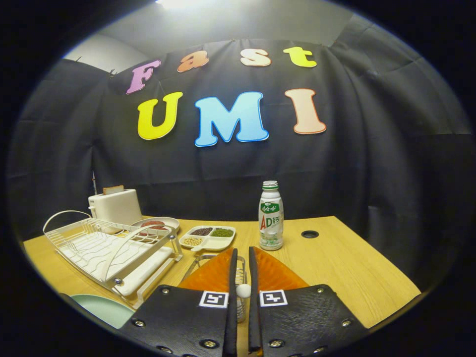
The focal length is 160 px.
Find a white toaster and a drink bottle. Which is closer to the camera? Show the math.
White toaster: at (116, 206), depth ≈ 44.7 cm
Drink bottle: at (270, 215), depth ≈ 36.5 cm
Compare the depths: 36.5 < 44.7
Answer: drink bottle
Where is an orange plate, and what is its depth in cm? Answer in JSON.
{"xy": [276, 275], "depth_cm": 8.9}
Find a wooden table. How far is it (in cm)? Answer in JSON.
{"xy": [350, 268], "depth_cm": 23.6}
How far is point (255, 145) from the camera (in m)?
0.70
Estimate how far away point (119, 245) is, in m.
0.33
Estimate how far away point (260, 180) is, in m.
0.72
